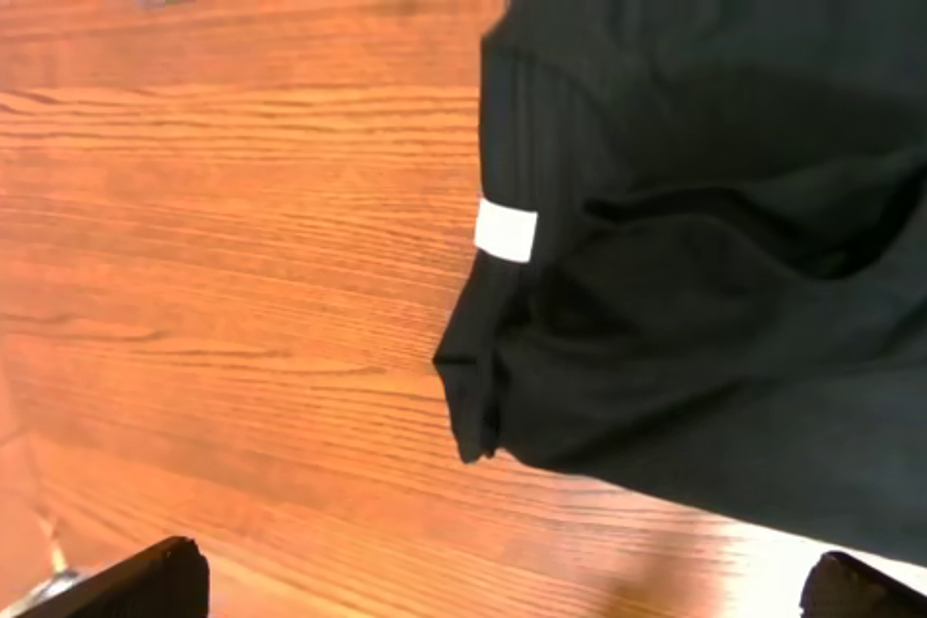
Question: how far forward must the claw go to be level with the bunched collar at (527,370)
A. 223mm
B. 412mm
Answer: A

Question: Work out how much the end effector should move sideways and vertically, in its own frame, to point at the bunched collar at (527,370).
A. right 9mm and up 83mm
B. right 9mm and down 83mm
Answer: B

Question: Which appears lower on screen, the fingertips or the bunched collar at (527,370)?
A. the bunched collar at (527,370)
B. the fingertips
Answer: B

